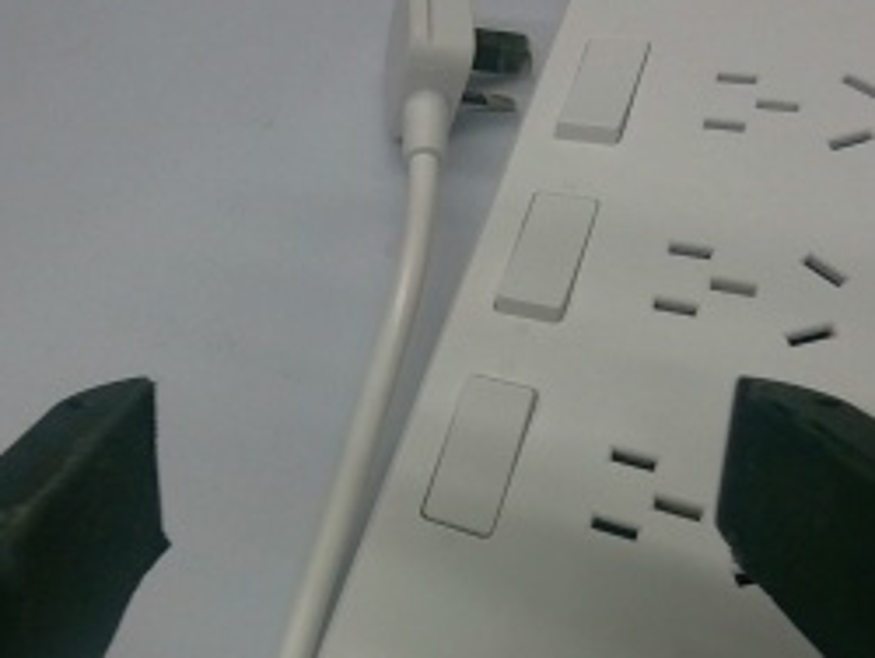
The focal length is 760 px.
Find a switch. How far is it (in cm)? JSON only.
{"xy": [537, 278], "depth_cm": 15.2}
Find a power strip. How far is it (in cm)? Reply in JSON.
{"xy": [558, 656], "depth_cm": 12.4}
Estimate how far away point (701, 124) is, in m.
0.157
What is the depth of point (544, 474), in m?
0.137
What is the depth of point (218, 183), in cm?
22.5
